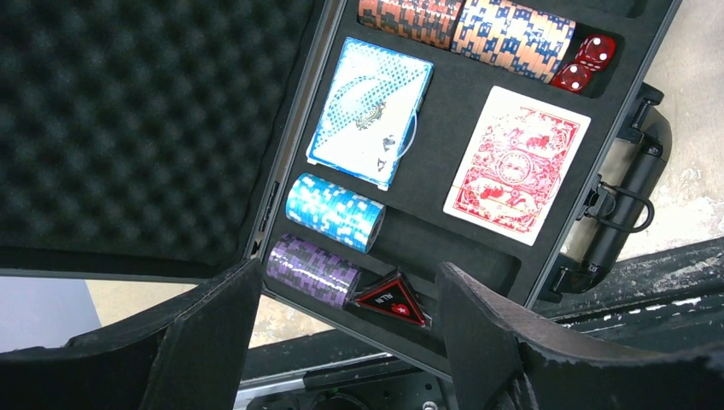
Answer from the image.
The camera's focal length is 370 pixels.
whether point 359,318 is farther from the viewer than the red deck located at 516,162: yes
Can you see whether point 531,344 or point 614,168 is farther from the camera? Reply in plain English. The farther one is point 614,168.
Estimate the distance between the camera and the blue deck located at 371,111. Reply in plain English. I'd say 10.1 in.
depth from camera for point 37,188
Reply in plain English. Its depth is about 9.1 in.
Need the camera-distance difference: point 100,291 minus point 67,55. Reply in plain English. I'd say 7.9 in.
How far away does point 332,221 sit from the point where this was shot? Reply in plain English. About 10.5 in from the camera.
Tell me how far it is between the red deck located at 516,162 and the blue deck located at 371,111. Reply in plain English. About 4.1 in apart.
